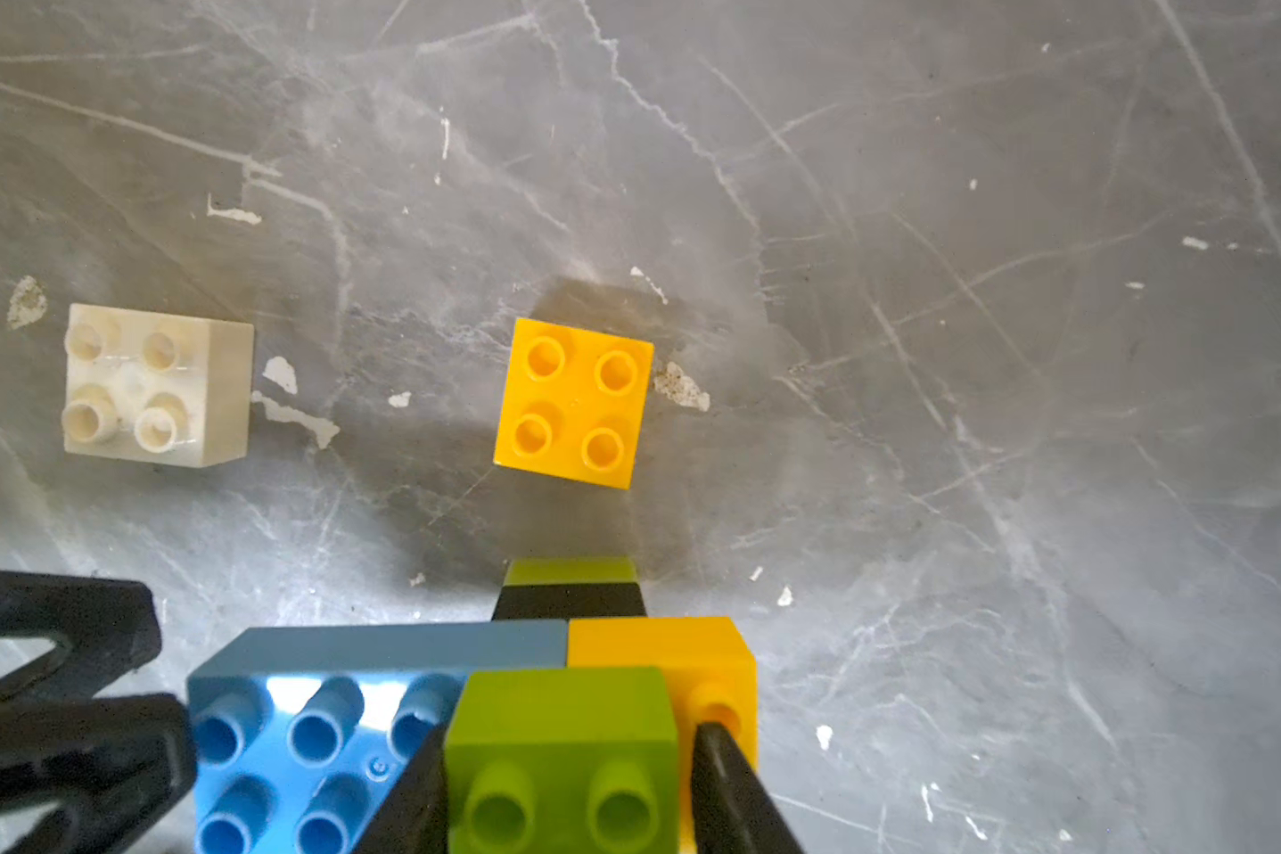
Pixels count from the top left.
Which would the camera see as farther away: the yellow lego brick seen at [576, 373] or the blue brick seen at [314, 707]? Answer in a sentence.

Depth comparison of the yellow lego brick seen at [576, 373] and the blue brick seen at [314, 707]: the farther is the yellow lego brick.

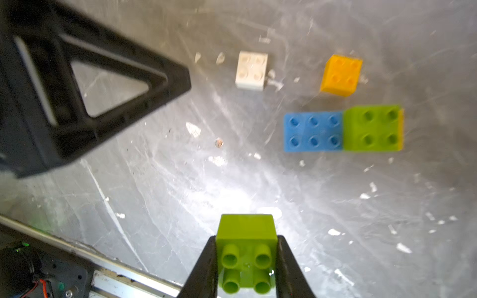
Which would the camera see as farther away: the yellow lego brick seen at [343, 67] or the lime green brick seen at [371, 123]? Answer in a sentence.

Depth comparison of the yellow lego brick seen at [343, 67] and the lime green brick seen at [371, 123]: the farther is the yellow lego brick.

